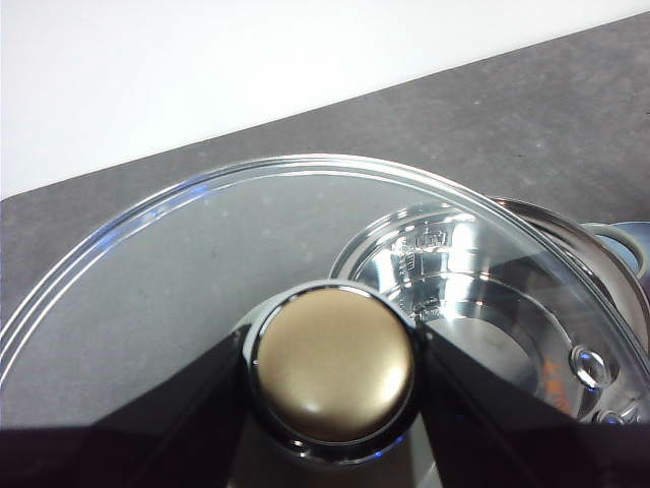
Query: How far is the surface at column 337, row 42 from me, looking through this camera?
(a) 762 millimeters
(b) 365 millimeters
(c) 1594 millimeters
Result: a
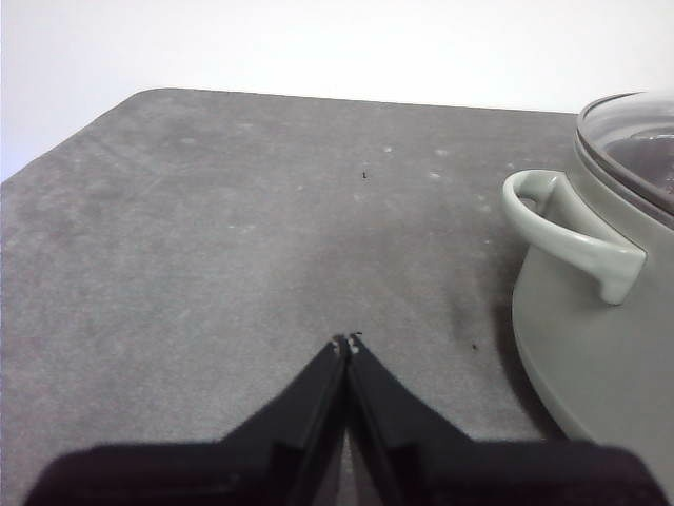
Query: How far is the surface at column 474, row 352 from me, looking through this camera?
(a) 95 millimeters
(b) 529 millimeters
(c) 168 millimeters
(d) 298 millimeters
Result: d
